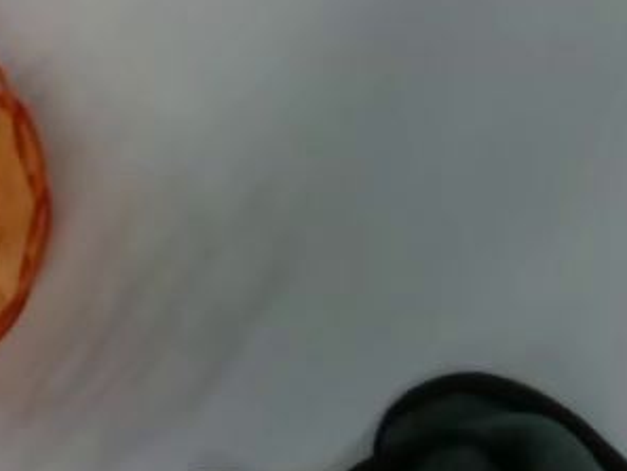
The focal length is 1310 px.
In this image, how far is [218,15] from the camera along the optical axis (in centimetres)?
34.8

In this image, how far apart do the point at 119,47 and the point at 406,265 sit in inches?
3.75

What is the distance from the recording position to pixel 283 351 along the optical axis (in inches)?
13.29

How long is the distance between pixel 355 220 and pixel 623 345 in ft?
0.236

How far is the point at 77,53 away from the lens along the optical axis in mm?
348

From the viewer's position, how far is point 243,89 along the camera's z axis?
1.128 feet

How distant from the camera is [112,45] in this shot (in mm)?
348

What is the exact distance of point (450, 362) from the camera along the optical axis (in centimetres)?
33.6

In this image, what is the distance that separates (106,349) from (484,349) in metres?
0.096

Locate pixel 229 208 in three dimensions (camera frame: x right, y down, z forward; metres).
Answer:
(-0.022, -0.007, 0.340)

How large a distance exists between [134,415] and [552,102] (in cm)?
13.3

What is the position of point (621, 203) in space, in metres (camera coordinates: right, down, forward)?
(0.076, -0.008, 0.340)

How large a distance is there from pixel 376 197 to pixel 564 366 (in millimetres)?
62

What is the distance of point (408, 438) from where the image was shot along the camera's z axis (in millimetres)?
316

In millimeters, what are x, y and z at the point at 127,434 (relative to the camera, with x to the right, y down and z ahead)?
(-48, 51, 335)

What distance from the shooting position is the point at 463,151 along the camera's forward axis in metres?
0.342

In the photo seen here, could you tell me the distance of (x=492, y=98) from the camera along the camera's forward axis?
1.125 ft

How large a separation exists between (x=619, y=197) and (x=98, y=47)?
13.9 centimetres
